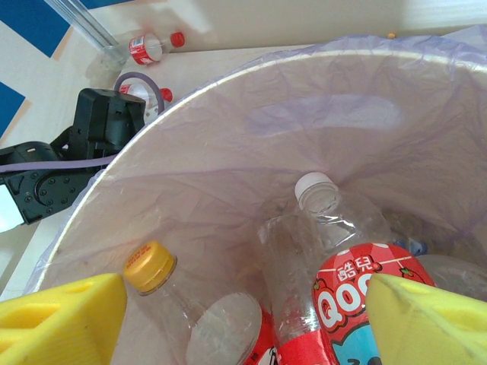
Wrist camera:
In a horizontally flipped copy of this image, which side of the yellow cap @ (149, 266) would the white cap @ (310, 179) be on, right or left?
left
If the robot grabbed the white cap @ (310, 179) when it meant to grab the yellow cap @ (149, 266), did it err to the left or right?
right
